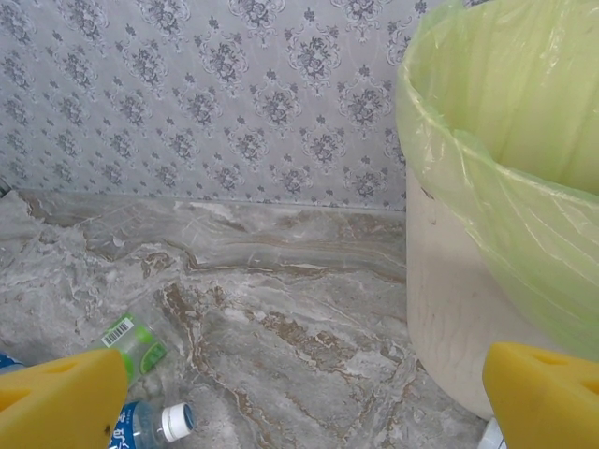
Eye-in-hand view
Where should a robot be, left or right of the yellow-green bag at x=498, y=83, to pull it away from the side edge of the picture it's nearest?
left
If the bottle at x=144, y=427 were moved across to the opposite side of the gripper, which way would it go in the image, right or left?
right
